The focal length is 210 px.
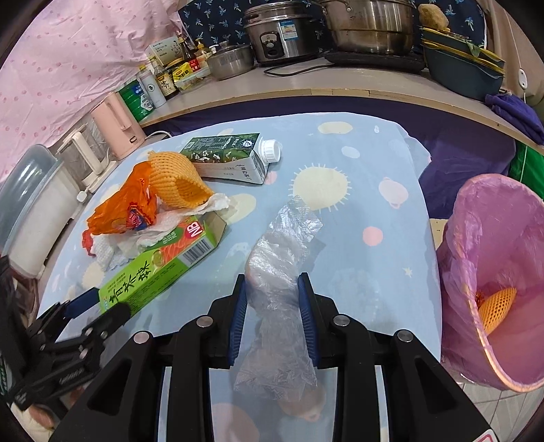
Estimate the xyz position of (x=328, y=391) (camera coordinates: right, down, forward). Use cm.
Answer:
(3.9, 11.7, 10.8)

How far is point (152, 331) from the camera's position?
0.162 meters

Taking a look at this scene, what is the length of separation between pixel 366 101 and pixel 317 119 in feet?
0.390

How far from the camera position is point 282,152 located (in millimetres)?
277

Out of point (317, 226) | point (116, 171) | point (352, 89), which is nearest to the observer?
point (317, 226)

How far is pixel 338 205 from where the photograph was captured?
20.2cm

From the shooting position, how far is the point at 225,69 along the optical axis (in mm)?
635

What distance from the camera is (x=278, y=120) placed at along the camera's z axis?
1.141 ft

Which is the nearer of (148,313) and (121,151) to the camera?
(148,313)

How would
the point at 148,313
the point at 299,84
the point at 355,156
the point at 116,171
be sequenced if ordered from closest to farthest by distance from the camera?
the point at 148,313 → the point at 355,156 → the point at 299,84 → the point at 116,171

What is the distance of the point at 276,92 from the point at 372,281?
0.411 metres

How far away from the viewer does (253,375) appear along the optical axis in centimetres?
10.4

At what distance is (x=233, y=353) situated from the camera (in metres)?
0.068

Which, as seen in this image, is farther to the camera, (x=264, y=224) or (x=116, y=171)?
(x=116, y=171)

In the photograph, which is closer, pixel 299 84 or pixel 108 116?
pixel 299 84

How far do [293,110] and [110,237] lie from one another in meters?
0.413

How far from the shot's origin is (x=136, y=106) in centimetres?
65.8

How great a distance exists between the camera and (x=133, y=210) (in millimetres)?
204

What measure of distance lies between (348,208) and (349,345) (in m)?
0.155

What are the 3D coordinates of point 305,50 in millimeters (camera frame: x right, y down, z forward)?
(114, -600, 564)

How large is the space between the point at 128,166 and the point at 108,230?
352 millimetres

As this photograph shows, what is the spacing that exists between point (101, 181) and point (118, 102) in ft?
0.867

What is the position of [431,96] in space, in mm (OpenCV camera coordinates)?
(304, -243, 268)
